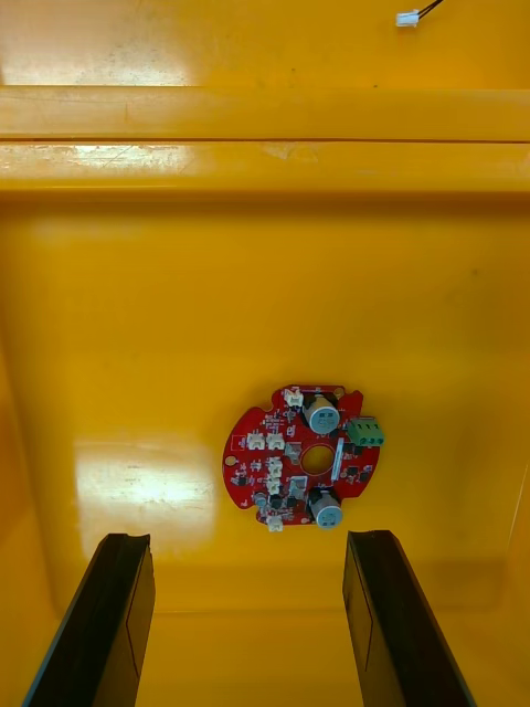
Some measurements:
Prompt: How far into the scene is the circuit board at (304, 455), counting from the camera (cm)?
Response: 24.2 cm or so.

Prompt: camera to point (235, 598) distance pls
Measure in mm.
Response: 289 mm or so.

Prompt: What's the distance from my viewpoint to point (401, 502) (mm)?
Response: I'd say 266 mm.

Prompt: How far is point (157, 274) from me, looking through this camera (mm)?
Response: About 218 mm.

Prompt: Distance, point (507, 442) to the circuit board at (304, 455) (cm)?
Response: I'd say 12.2 cm.

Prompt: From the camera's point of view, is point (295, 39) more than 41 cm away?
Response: No

